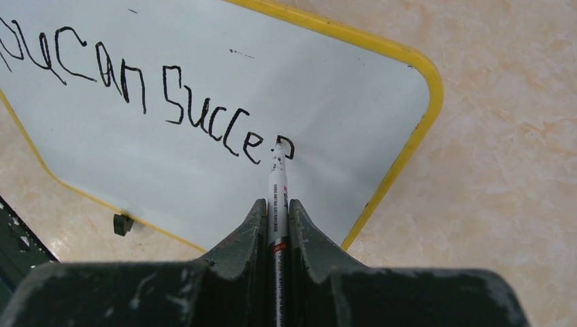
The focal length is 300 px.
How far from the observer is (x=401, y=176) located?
13.92 inches

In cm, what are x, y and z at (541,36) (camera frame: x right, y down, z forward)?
(30.2, -15.4, 34.7)

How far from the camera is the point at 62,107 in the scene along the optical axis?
25.2 cm

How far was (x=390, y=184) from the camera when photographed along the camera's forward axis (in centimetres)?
18.4

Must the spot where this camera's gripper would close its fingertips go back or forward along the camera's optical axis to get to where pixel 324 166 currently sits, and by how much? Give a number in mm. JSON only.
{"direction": "forward", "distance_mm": 43}

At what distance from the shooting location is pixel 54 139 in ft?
0.951

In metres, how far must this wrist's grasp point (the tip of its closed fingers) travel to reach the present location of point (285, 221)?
0.036

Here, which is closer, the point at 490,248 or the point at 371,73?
the point at 371,73

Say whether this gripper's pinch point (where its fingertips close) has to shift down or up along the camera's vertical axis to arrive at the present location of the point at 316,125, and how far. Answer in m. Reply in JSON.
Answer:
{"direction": "up", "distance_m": 0.044}

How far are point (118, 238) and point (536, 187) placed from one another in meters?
0.516

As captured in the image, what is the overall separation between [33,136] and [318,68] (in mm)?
320

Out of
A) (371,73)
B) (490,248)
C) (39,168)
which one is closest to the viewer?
(371,73)

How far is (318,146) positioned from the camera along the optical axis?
0.184 meters

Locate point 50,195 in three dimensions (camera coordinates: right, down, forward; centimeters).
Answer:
(-31.9, 4.0, 38.8)

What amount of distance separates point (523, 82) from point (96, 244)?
0.568 meters

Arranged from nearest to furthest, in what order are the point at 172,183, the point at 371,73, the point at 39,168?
the point at 371,73, the point at 172,183, the point at 39,168

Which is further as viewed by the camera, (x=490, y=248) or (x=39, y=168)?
(x=39, y=168)

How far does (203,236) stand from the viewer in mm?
319

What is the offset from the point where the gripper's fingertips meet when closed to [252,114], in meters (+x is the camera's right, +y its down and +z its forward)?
(-0.019, -0.052, 0.037)

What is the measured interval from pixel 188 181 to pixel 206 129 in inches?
2.78

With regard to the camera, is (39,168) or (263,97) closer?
(263,97)

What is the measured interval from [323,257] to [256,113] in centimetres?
12.4

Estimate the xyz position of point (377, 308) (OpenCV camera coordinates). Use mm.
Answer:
(9, 15, 30)

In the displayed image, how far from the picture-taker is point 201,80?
0.183 metres

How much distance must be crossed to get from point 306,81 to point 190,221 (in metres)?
0.213

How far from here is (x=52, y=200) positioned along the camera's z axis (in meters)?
0.387

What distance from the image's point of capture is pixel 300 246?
85mm
